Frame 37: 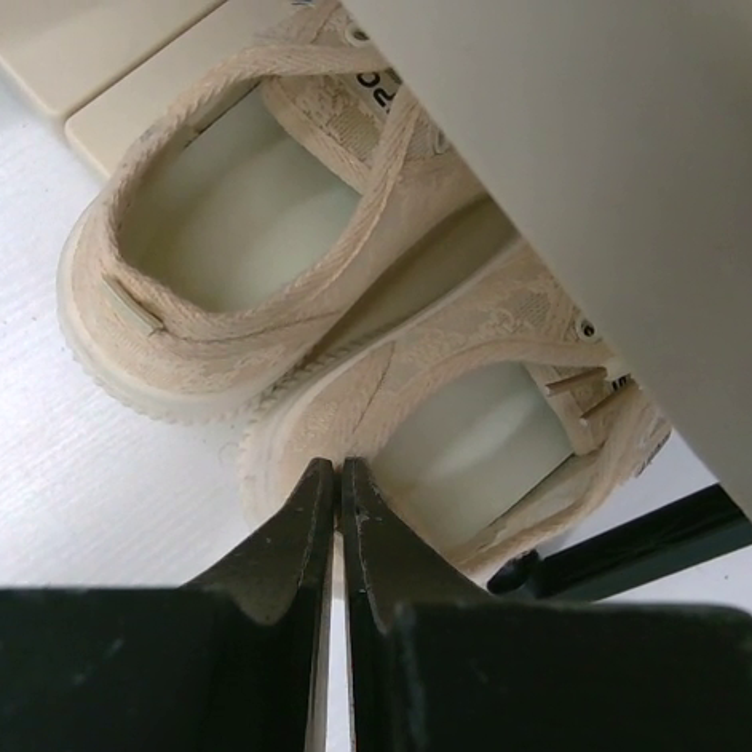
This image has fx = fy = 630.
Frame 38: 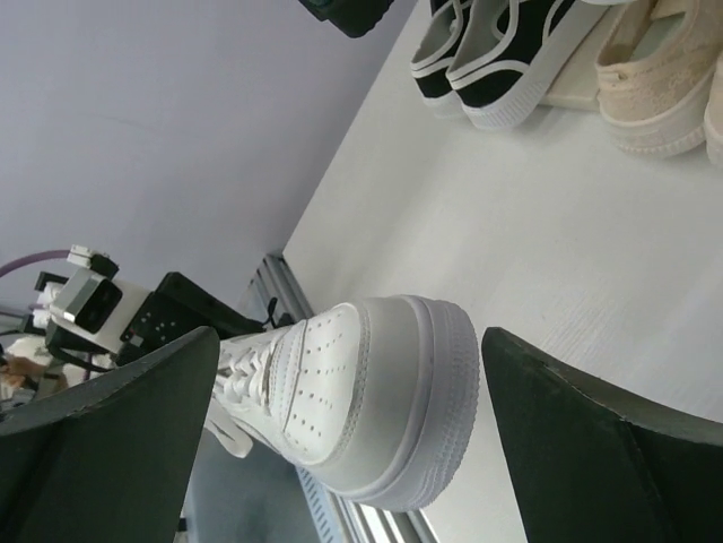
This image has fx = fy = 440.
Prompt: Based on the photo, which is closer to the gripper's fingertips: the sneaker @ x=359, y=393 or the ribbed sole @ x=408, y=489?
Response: sneaker

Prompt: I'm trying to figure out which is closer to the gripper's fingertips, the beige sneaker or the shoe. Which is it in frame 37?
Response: beige sneaker

